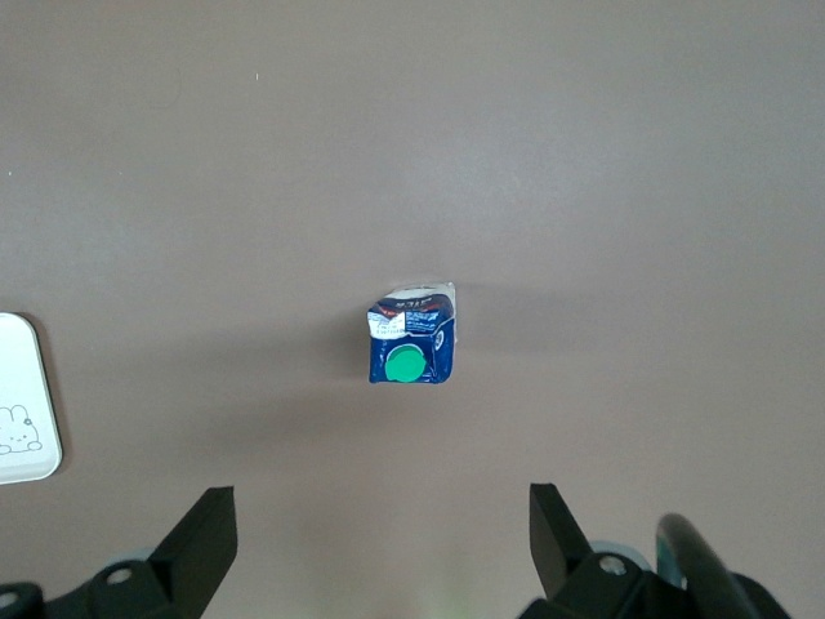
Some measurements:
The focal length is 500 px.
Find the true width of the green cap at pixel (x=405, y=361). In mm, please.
33 mm.

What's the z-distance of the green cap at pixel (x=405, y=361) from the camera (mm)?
424 mm.

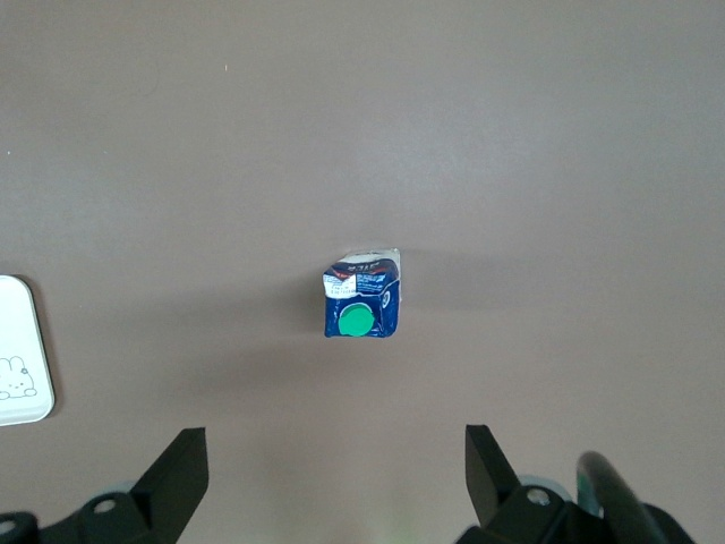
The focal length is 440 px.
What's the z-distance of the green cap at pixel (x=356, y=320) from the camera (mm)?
425 mm.

